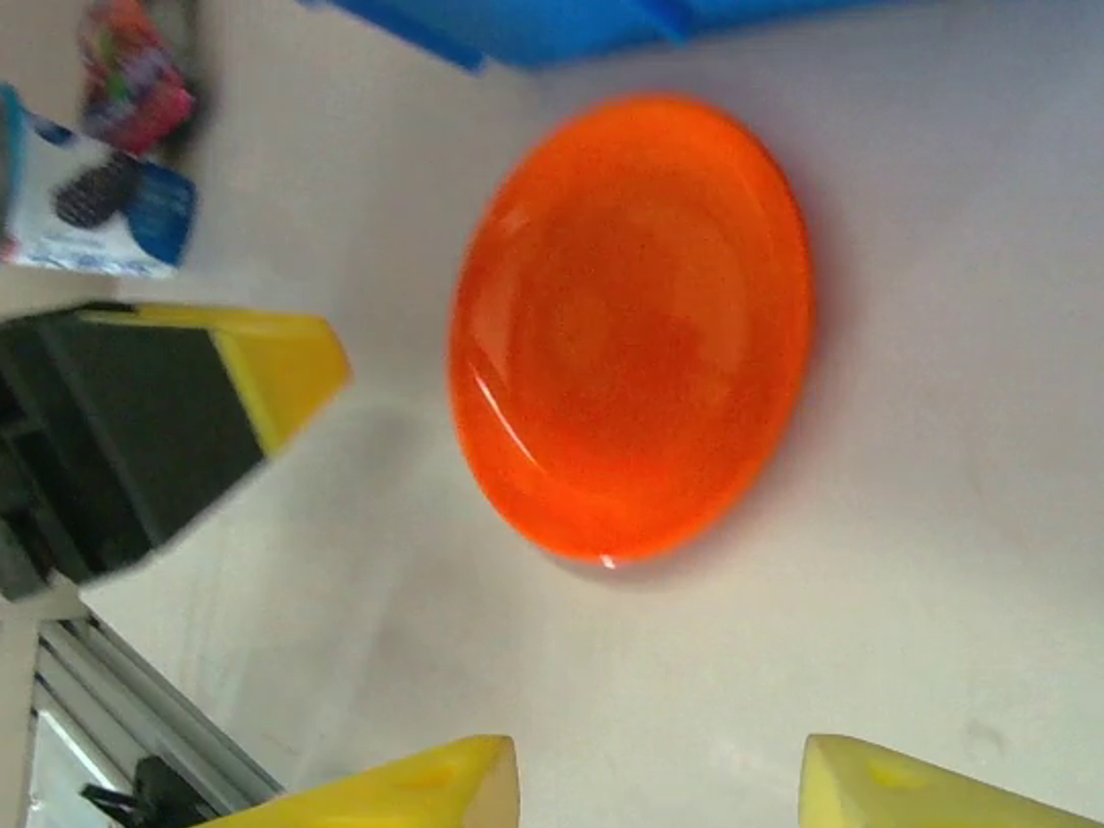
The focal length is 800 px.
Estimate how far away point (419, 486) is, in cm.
34.5
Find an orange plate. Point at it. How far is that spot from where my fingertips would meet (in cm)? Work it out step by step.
Where the fingertips would meet: at (660, 776), depth ≈ 9.4 cm
Orange plate: at (633, 335), depth ≈ 26.8 cm
Forward = object depth − fingertip depth = 26.8 − 9.4 = 17.4 cm
Right of the fingertips ≈ -0.7 cm
Down from the fingertips ≈ -8.5 cm
Distance = √(forward² + right² + down²) = √(17.4² + (-0.7)² + (-8.5)²) = 19.4 cm
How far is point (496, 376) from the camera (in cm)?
29.6
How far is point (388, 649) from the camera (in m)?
0.35
